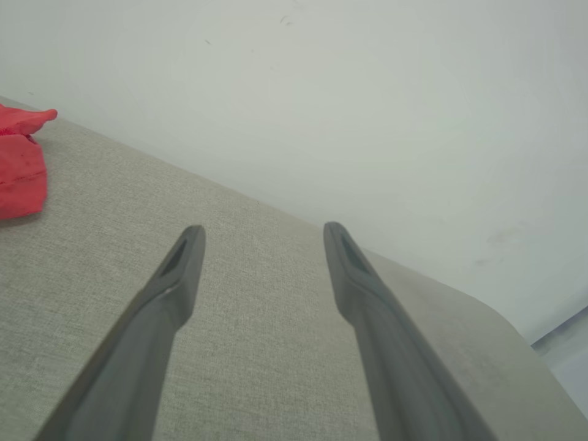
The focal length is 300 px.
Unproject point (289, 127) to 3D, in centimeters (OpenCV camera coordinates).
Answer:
(-1.0, -19.0, 60.0)

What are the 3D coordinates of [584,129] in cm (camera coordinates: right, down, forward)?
(65.8, -20.6, 67.3)

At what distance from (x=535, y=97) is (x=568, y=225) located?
413 millimetres

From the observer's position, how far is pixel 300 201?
0.70 meters

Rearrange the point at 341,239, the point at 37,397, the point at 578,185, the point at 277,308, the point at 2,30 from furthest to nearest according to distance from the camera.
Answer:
the point at 578,185 → the point at 2,30 → the point at 277,308 → the point at 37,397 → the point at 341,239

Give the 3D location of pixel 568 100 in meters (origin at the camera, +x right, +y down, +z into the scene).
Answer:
(0.589, -0.257, 0.636)

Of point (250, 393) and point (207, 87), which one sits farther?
point (207, 87)

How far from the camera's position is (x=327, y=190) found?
68.7 cm

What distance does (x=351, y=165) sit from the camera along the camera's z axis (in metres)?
0.66

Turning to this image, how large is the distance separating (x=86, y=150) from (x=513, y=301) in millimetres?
1180

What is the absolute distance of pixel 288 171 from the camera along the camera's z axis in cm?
65.2

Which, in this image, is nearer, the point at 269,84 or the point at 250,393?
the point at 250,393

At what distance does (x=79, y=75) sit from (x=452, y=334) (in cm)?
76.6

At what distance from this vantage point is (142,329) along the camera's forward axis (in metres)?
0.07

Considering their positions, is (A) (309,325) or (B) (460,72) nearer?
(A) (309,325)

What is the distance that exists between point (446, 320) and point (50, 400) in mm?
491

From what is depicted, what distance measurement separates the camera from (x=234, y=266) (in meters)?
0.32

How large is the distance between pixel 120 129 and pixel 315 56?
0.40m

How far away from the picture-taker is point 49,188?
0.886ft

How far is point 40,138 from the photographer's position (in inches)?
12.85

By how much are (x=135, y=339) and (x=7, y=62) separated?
0.72 metres

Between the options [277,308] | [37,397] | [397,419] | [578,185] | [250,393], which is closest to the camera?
[397,419]

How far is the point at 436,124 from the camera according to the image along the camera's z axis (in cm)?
63.0
